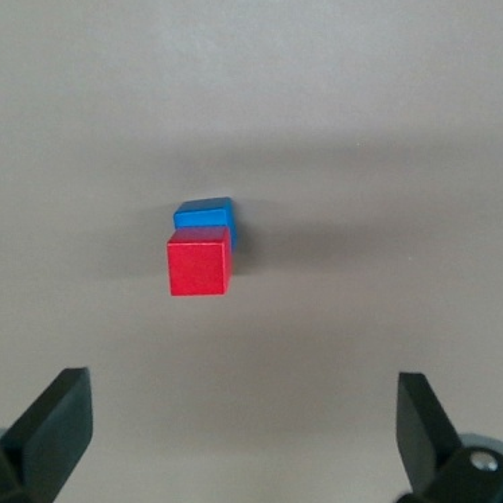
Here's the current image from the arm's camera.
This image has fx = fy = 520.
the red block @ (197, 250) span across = 5.3cm
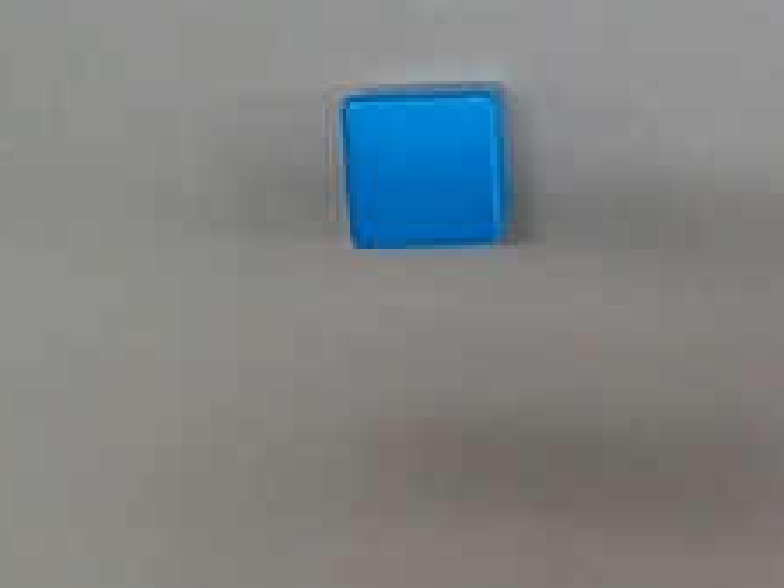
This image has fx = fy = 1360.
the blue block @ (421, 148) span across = 5.2cm
